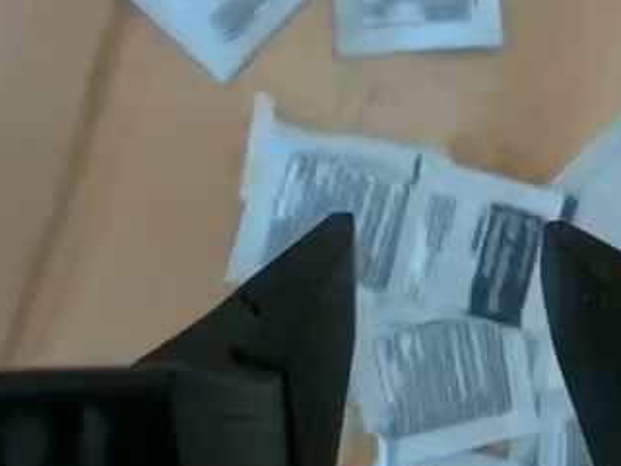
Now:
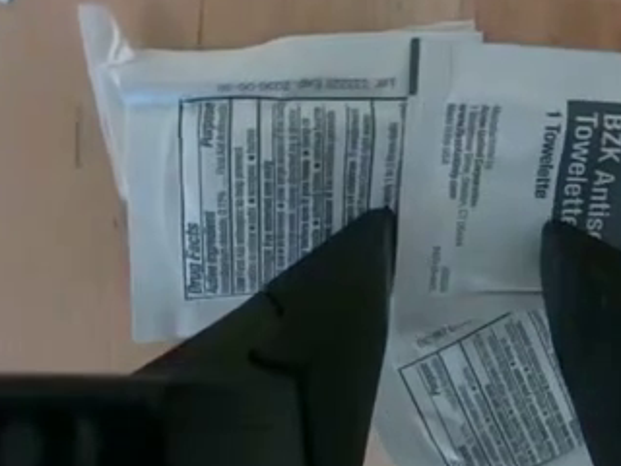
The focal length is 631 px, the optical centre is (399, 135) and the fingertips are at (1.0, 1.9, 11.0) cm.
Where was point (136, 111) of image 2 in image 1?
[267, 150]
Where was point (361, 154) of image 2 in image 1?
[379, 207]
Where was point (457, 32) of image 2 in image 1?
[442, 156]
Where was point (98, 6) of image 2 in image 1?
[266, 94]
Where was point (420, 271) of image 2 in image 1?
[402, 287]
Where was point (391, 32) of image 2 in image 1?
[409, 147]
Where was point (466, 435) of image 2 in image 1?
[402, 391]
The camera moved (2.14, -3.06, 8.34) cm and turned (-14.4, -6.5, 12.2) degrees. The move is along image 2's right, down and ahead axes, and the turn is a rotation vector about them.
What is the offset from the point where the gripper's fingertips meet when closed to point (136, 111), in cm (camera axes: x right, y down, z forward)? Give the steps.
In image 1: (267, 150)
Lens distortion: small
With the camera's turn undone = (267, 150) rotated by (14.4, 6.5, -12.2) degrees = (327, 12)
Disparity in x = 327 - 136 = 191 px
Pixels from centre = 327 - 399 = -72 px
Depth = (focal length × move right - pixels from centre × move ahead) / disparity = (631 × 2.14 - (-72) × 8.34) / 191 = (1350.34 - (-600.48)) / 191 = 1950.82 / 191 = 10.2 cm
Right of the camera = (x - centre x) × depth / focal length = (136 - 399) × 10.2 / 631 = -4.3 cm
Down from the camera = (y - centre y) × depth / focal length = (111 - 135) × 10.2 / 631 = -0.4 cm
Offset = (right, down, depth) - fingertips = (-4.3, -0.4, 10.2) - (1.0, 1.9, 11.0) = (-5.3, -2.3, -0.8) cm
Between the fingers? no
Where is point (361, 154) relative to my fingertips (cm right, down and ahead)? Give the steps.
In image 1: (379, 207)
Lens distortion: small
With the camera's turn undone = (379, 207) rotated by (14.4, 6.5, -12.2) degrees = (449, 43)
Disparity in y = 43 - 154 = -111 px
Pixels from centre = 43 - 135 = -92 px
Depth = (focal length × move down - pixels from centre × move ahead) / disparity = (631 × (-3.06) - (-92) × 8.34) / (-111) = (-1930.86 - (-767.28)) / (-111) = -1163.58 / (-111) = 10.5 cm
Right of the camera = (x - centre x) × depth / focal length = (361 - 399) × 10.5 / 631 = -0.6 cm
Down from the camera = (y - centre y) × depth / focal length = (154 - 135) × 10.5 / 631 = 0.3 cm
Offset = (right, down, depth) - fingertips = (-0.6, 0.3, 10.5) - (1.0, 1.9, 11.0) = (-1.6, -1.6, -0.5) cm
Between the fingers? maybe
